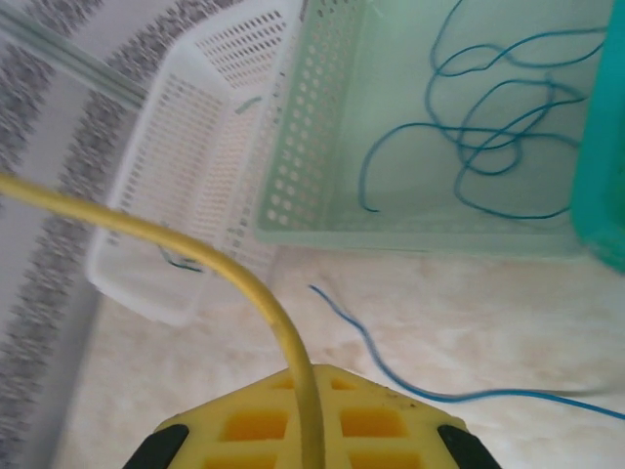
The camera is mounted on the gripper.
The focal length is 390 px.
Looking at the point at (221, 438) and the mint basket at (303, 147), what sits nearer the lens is the point at (221, 438).
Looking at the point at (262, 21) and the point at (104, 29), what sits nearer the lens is the point at (262, 21).
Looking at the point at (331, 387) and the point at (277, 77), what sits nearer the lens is the point at (331, 387).
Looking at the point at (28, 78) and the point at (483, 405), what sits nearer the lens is the point at (483, 405).
